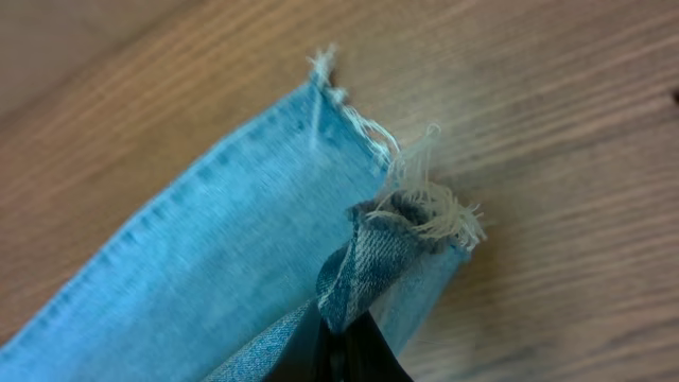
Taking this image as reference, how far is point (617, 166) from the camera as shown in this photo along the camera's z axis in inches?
6.13

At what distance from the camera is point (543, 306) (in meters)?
0.162

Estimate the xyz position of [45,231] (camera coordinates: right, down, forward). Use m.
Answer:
(-0.214, 0.031, 0.250)

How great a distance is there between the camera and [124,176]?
23.2cm

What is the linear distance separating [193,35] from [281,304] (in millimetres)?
176

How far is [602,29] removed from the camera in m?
0.159

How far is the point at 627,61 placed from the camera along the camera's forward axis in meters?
0.156

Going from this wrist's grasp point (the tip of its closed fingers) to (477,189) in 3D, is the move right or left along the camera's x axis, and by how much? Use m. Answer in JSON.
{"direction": "right", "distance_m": 0.071}

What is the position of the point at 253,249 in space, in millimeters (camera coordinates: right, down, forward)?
(-49, 36, 203)

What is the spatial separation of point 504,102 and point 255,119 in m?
0.136

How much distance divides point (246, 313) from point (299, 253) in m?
0.051

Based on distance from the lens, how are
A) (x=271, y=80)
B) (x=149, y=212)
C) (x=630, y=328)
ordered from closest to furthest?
(x=630, y=328) < (x=271, y=80) < (x=149, y=212)

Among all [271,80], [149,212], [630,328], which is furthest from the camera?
[149,212]

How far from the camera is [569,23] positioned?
0.532 ft

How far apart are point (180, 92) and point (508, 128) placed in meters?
0.195

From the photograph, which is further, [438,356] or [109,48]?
[109,48]

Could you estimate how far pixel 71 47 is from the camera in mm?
224

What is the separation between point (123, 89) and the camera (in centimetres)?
23.4

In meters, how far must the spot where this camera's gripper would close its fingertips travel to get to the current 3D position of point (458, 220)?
0.093

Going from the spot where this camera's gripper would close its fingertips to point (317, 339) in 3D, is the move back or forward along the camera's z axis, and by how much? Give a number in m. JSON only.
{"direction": "back", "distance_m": 0.027}

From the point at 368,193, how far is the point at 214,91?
116 millimetres

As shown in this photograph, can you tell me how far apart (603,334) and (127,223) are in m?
0.276

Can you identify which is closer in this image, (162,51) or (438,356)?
(438,356)

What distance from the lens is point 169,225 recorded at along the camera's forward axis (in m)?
0.220

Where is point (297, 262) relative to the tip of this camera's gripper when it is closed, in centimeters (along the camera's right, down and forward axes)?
(-2.2, 0.7, 10.1)

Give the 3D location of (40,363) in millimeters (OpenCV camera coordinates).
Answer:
(-214, 126, 247)

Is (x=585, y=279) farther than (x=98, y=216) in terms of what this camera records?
No
